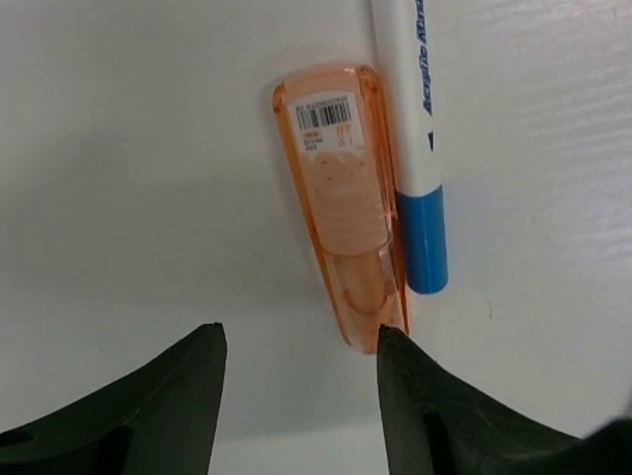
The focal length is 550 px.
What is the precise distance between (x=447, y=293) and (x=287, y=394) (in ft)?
0.218

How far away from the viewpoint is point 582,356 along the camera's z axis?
0.549 ft

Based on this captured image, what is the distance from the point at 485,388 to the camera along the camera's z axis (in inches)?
6.96

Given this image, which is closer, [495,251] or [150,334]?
[495,251]

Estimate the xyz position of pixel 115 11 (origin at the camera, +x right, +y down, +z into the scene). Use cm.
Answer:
(-5.2, -5.9, 14.6)

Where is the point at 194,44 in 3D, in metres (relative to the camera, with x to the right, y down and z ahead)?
(-0.032, -0.050, 0.147)

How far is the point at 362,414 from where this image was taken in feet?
0.615

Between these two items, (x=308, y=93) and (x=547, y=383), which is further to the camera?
(x=547, y=383)

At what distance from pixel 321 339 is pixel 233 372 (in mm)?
35

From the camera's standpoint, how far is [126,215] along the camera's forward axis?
169 millimetres

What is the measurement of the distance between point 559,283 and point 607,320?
0.020m

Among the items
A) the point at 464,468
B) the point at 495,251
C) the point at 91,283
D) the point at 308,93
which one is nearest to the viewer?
the point at 464,468

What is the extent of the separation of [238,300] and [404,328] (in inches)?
2.09

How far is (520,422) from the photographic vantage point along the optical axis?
0.261ft

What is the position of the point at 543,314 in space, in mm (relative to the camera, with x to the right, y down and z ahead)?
(69, 23, 164)

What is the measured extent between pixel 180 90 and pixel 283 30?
0.108ft

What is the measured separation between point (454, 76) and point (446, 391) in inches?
3.30

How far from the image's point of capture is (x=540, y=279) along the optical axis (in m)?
0.160

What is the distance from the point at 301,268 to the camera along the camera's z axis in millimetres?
168

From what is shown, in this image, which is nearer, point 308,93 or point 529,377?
point 308,93

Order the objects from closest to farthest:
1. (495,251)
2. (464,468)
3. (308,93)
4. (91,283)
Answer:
(464,468) < (308,93) < (495,251) < (91,283)

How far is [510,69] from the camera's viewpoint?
0.139 meters

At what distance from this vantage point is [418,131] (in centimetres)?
14.0
